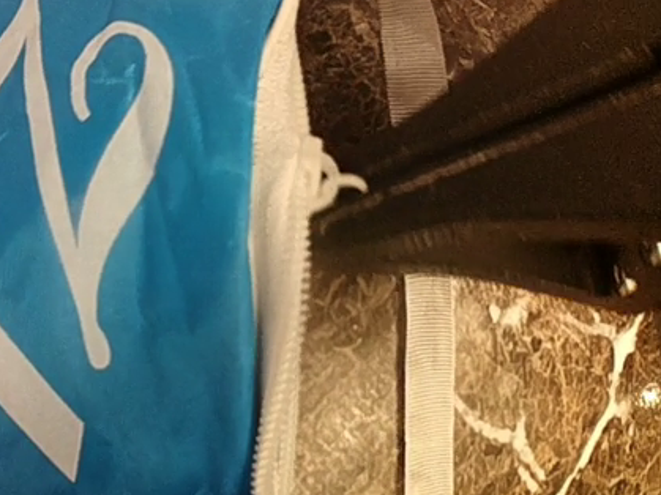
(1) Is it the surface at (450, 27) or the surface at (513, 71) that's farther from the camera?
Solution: The more distant is the surface at (450, 27).
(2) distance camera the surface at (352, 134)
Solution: Roughly 16.1 centimeters.
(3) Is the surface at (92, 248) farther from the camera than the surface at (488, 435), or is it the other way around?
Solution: The more distant is the surface at (488, 435).
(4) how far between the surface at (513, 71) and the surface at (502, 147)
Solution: It comes to 1.2 centimeters.
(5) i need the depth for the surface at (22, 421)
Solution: Roughly 9.7 centimeters.
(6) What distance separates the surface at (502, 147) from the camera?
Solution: I'd say 7.6 centimeters.
